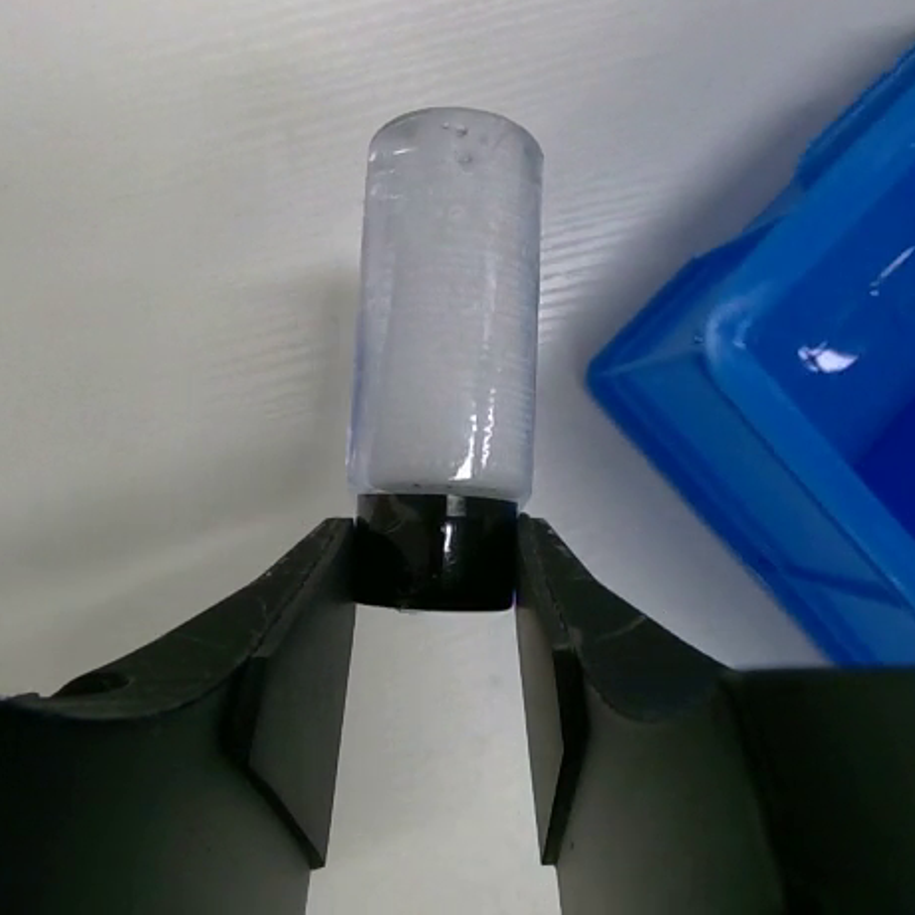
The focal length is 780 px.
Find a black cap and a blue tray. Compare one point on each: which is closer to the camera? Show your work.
Black cap: pixel (431, 552), depth ≈ 13.1 cm
Blue tray: pixel (860, 380), depth ≈ 24.4 cm
Compare the depths: 13.1 < 24.4
Closer to the camera: black cap
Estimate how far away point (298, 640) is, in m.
0.097
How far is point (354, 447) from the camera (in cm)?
13.9
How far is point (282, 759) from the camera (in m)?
0.089
